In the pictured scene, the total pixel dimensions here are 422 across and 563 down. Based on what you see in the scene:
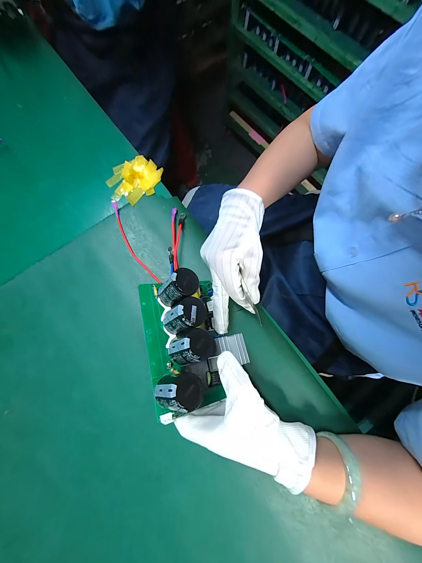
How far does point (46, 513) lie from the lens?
0.878 ft

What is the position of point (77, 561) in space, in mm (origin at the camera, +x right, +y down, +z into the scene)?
(-153, 321, 258)

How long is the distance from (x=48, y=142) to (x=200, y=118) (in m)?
0.894

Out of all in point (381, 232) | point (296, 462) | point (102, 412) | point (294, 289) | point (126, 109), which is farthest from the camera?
point (126, 109)

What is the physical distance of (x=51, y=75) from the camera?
442mm

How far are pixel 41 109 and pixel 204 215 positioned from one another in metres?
0.371

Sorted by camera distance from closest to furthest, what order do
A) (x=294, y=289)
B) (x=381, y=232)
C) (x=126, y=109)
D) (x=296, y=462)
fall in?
(x=296, y=462), (x=381, y=232), (x=294, y=289), (x=126, y=109)

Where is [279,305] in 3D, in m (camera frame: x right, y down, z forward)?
(0.128, 0.044, 0.418)

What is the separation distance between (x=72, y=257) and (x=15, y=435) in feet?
0.817

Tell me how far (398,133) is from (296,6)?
2.748ft

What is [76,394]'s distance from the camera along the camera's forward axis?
1.012 feet

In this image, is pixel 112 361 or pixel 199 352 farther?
pixel 112 361

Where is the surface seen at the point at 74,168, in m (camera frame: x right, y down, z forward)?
(-0.245, -0.202, 0.402)

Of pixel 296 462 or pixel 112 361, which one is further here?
pixel 112 361

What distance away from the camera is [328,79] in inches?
28.39

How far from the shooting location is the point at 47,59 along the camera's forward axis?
453 mm

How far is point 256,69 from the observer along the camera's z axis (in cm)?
93.3

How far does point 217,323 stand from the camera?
0.293m

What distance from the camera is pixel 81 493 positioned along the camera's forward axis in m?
0.275

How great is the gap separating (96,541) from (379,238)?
47.4cm

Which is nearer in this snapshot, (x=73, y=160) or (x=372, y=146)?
(x=372, y=146)

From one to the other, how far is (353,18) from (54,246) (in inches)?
38.95

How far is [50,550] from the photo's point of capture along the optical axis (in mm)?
260
